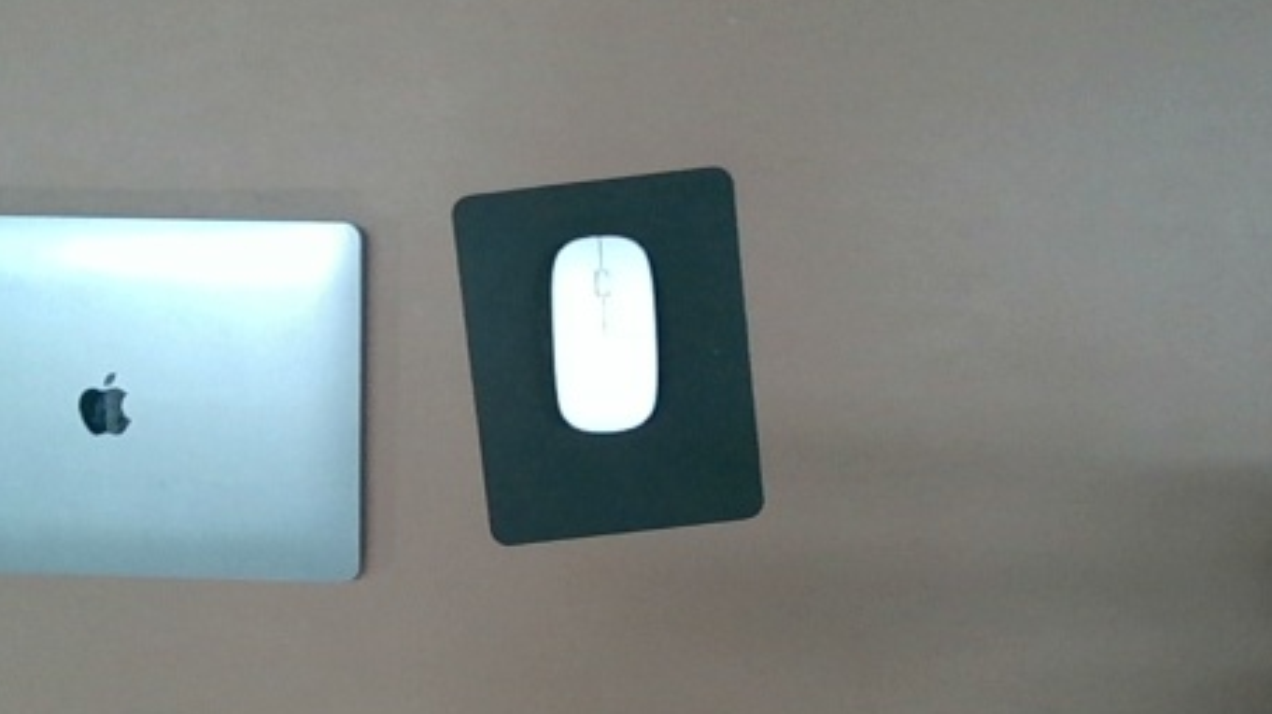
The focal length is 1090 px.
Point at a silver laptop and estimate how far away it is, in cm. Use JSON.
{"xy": [91, 396], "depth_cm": 63.7}
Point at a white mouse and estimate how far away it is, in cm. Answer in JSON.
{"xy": [606, 334], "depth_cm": 61.8}
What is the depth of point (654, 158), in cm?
62.7
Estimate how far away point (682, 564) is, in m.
0.65
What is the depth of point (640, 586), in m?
0.65
